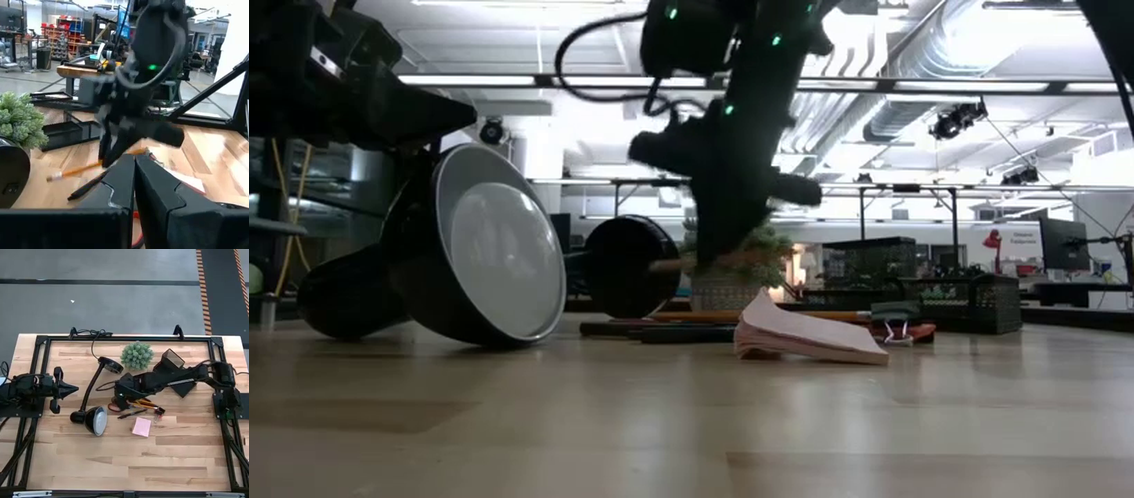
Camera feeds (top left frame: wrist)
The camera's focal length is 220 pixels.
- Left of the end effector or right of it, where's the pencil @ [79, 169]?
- left
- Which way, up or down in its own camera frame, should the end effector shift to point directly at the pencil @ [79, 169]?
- down
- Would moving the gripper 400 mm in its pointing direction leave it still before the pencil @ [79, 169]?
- no
